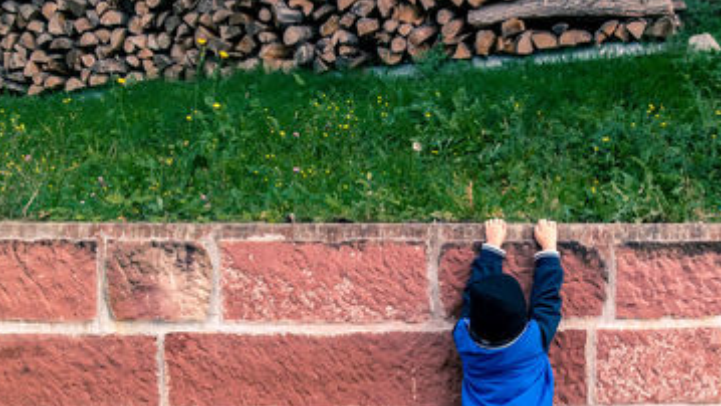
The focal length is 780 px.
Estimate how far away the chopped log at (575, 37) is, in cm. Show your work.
Edge pixels: (558, 37), (592, 37)
Actual span ~ 20.5 cm
Span in the image = 592 - 558 = 34 px
Distance from the camera = focal length * actual span / span in the image = 780 * 20.5 / 34 = 470.3 cm
